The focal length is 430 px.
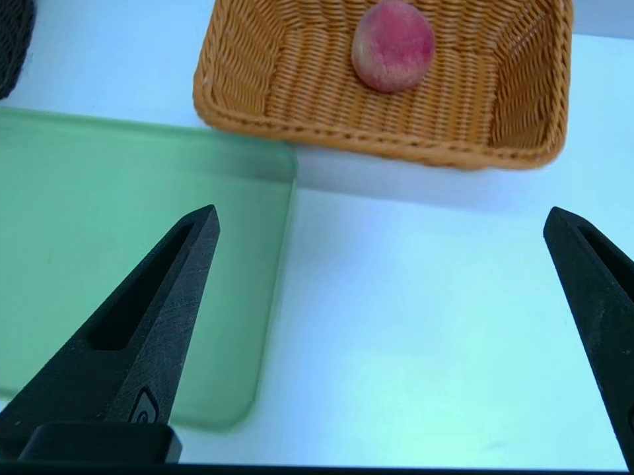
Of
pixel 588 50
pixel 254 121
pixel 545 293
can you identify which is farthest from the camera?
pixel 588 50

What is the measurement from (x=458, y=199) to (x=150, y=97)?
0.329 metres

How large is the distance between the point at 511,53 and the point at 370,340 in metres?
0.305

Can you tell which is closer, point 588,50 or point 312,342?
point 312,342

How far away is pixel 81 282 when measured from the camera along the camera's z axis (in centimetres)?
40.3

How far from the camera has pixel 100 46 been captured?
478 mm

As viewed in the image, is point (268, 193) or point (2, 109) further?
point (2, 109)

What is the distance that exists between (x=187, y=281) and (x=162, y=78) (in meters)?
0.421

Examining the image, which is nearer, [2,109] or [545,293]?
[545,293]

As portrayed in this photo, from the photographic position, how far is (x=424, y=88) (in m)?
0.425

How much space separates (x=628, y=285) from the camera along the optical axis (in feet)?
0.283

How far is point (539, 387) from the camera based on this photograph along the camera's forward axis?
34.8cm

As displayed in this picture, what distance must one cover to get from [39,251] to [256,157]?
22.0 cm

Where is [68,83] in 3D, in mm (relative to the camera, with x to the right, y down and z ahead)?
(-261, -162, 465)

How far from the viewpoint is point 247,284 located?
39.1 cm

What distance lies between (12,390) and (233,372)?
191 millimetres

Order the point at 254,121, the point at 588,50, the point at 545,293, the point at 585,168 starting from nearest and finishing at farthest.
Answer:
the point at 254,121, the point at 545,293, the point at 585,168, the point at 588,50

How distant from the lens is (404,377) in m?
0.359

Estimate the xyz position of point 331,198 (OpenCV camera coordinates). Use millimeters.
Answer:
(15, -37, 410)

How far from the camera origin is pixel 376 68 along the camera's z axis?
0.383 metres

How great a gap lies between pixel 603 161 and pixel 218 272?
0.384 meters

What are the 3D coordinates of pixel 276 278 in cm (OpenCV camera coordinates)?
(-3.6, 3.7, 38.9)

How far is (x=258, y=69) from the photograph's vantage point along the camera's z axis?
421 mm
